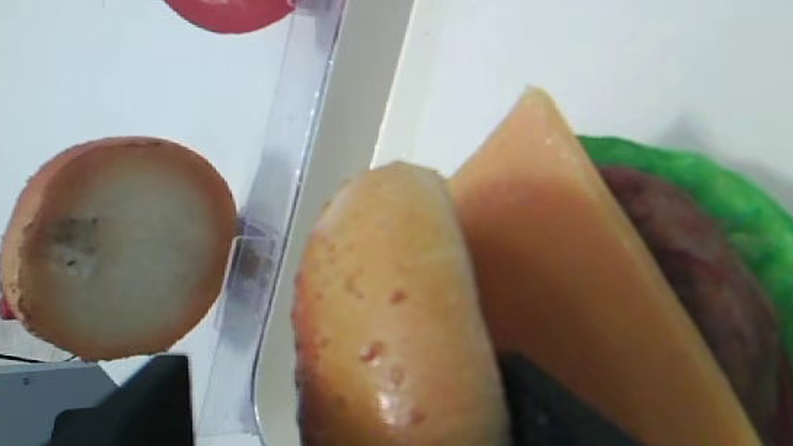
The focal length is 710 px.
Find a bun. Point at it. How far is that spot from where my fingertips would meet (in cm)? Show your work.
Where the fingertips would meet: pixel (337, 398), depth: about 12.2 cm
Bun: pixel (120, 235), depth: about 28.3 cm
Forward = object depth - fingertip depth = 28.3 - 12.2 = 16.1 cm
Right of the fingertips: about -8.7 cm
Down from the fingertips: about -3.2 cm
Straight-line distance = sqrt(forward^2 + right^2 + down^2) = sqrt(16.1^2 + (-8.7)^2 + (-3.2)^2) = 18.6 cm
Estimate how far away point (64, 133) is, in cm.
48.8
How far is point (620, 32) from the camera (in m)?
0.202
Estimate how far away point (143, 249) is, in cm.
29.1
